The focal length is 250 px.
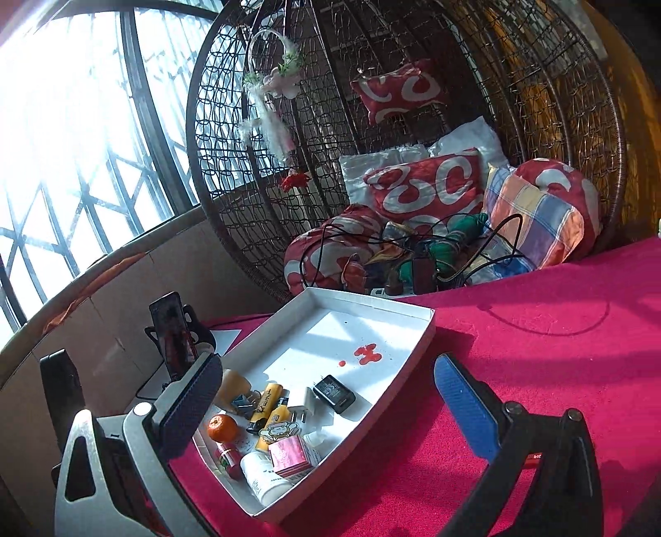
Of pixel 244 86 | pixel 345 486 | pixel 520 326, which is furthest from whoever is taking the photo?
pixel 244 86

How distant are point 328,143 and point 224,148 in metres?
0.398

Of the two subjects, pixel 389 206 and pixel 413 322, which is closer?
pixel 413 322

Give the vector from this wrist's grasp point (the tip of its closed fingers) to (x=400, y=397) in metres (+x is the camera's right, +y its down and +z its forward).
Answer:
(0.077, 0.092, 0.117)

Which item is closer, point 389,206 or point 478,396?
point 478,396

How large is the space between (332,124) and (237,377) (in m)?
0.867

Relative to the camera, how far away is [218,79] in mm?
468

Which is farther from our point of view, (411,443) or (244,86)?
(244,86)

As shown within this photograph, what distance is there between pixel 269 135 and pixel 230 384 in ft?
1.746

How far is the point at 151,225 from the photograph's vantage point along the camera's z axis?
0.697 m

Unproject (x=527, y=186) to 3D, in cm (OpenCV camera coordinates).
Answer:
(39.6, -18.5, 36.6)

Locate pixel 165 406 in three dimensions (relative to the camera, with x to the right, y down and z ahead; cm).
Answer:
(-5.6, 4.4, 6.6)

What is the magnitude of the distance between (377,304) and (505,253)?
0.946ft

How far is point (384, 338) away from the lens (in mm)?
333

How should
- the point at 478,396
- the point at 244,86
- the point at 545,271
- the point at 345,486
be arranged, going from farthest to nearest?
the point at 244,86 > the point at 545,271 > the point at 345,486 > the point at 478,396

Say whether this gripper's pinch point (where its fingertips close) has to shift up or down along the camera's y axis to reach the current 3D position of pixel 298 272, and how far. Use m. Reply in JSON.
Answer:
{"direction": "up", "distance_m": 0.049}

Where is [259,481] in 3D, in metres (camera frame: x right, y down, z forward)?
(-0.062, 0.182, 0.168)

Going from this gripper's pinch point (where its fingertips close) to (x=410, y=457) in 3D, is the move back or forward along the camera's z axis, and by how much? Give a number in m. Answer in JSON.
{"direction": "forward", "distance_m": 0.052}

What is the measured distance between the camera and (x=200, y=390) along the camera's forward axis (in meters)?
0.084

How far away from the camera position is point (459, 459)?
156 millimetres

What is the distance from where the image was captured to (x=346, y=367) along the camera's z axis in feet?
1.030

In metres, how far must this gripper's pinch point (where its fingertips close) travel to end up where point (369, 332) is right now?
0.237

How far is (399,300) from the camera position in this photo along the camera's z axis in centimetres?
39.7

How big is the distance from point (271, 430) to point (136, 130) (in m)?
0.998

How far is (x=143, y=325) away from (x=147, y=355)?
0.234 ft

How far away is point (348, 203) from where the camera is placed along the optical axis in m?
0.836

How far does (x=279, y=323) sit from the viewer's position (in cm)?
42.6
